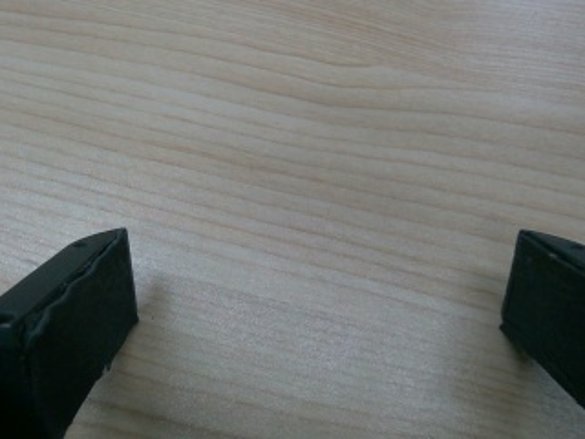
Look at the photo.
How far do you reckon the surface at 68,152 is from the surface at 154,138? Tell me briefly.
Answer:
Close to 1.0in.
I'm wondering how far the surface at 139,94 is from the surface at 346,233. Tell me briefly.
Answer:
About 3.2in apart.
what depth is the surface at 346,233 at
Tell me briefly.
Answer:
Close to 4.2in.
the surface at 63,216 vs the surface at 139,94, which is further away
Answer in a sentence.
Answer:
I think the surface at 139,94.
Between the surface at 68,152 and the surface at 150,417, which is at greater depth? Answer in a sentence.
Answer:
My answer is the surface at 68,152.
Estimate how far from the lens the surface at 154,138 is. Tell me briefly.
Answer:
Roughly 4.7in.
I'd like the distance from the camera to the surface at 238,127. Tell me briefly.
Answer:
Depth: 4.8in.
